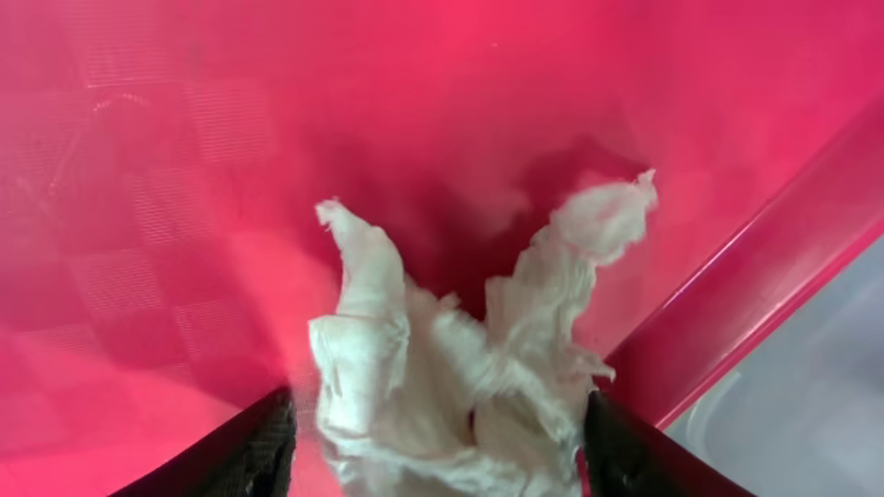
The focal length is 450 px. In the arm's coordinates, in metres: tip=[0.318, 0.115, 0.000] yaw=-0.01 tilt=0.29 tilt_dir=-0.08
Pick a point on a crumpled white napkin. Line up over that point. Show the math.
Crumpled white napkin: at (456, 380)
Going straight down, the gripper lands at: (436, 411)
Offset right in the image ~ 0.002 m
Offset up in the image ~ 0.014 m
Image right, in the arm's axes = (cos(yaw), sin(yaw)) = (cos(-0.01), sin(-0.01)) = (1.000, -0.010)
Image up, in the arm's axes = (-sin(yaw), cos(yaw)) = (0.010, 1.000)
Move = offset right * image right + offset up * image up = 0.002 * (1.000, -0.010) + 0.014 * (0.010, 1.000) = (0.002, 0.014) m
New position = tip + move = (0.318, 0.115) + (0.002, 0.014) = (0.320, 0.129) m
Length of the move = sqrt(0.002**2 + 0.014**2) = 0.014 m
Lined up before the move (within 0.02 m)? 0.014 < 0.02, so yes
